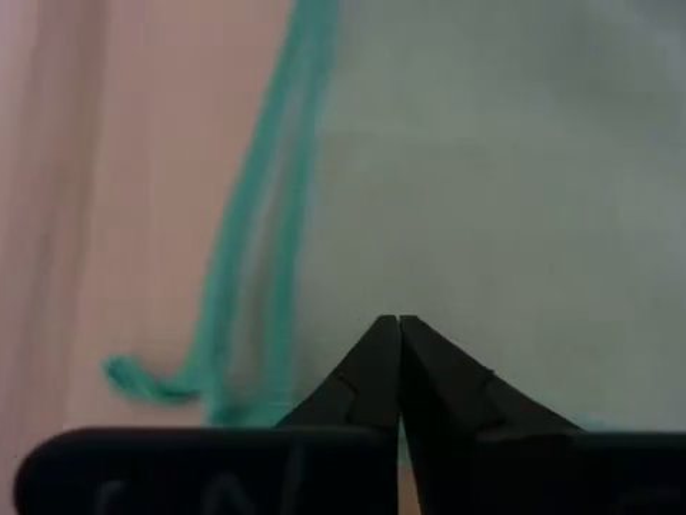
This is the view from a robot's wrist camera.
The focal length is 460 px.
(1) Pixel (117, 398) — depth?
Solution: 13 cm
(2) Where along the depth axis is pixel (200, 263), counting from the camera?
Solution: 14 cm
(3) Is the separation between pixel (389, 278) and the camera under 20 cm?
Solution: yes
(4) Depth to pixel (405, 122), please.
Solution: 15 cm
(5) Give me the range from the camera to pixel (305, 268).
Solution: 14 cm
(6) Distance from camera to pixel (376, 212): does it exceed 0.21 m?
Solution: no
